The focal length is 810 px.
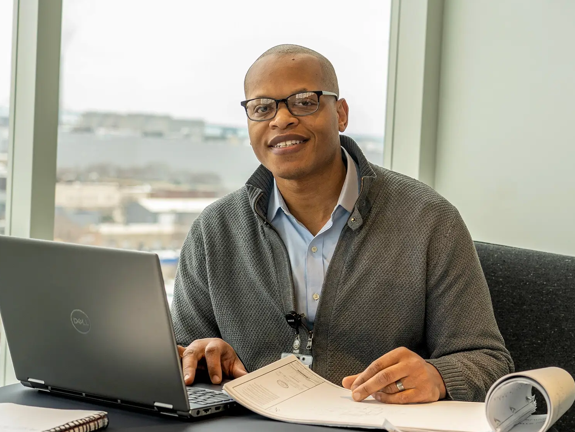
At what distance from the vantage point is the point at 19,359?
1415mm

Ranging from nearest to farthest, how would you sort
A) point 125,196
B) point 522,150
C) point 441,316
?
point 441,316 < point 125,196 < point 522,150

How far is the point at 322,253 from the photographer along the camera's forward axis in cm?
193

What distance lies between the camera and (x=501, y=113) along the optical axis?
9.34ft

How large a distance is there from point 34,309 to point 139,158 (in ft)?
3.60

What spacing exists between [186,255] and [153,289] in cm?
88

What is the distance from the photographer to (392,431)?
120cm

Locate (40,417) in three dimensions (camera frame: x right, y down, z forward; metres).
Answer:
(-0.38, 0.31, 1.24)

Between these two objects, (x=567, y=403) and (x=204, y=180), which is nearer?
(x=567, y=403)

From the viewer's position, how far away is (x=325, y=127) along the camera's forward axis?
1.94 m

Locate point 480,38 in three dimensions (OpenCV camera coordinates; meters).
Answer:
(0.70, -0.64, 2.93)

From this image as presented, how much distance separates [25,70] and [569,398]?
155cm

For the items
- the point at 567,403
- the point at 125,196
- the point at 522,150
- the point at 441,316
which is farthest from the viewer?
the point at 522,150

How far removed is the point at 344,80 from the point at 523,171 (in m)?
0.78

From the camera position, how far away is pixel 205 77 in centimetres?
257

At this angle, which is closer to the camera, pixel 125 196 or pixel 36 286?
pixel 36 286

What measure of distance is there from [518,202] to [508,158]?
6.5 inches

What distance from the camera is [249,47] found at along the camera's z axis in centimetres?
274

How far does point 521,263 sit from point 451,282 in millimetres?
511

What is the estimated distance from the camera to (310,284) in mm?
1916

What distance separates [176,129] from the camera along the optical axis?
8.12 ft

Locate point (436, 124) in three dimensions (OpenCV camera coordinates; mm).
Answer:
(568, -347, 3088)

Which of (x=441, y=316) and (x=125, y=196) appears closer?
(x=441, y=316)
